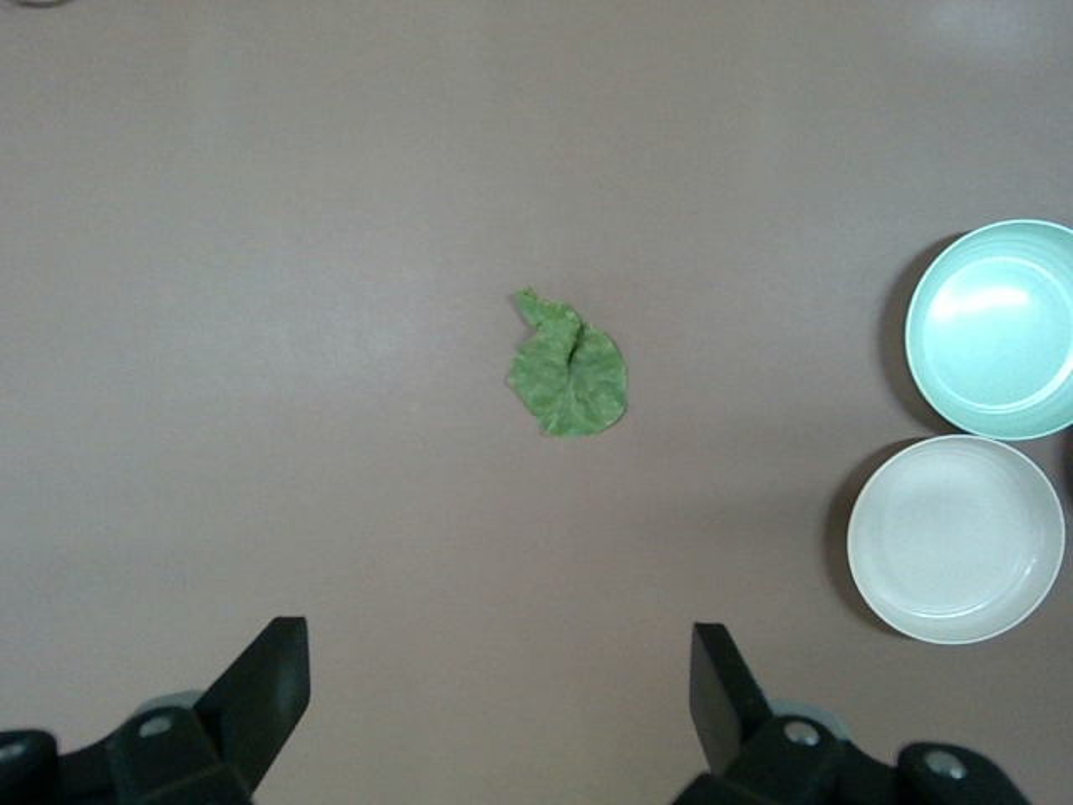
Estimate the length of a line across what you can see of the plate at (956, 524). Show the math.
True span: about 19.7 cm
Edges: (956, 436), (956, 643)
Span in the image = 643 - 436 = 207 px
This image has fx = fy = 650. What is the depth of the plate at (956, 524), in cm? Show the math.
Distance from the camera = focal length * true span / span in the image = 650 * 19.7 / 207 = 61.9 cm
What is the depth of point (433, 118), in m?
0.609
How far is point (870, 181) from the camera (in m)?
0.602
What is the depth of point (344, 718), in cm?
65.5
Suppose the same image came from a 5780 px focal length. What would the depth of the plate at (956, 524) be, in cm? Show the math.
Distance from the camera = focal length * true span / span in the image = 5780 * 19.7 / 207 = 550.1 cm
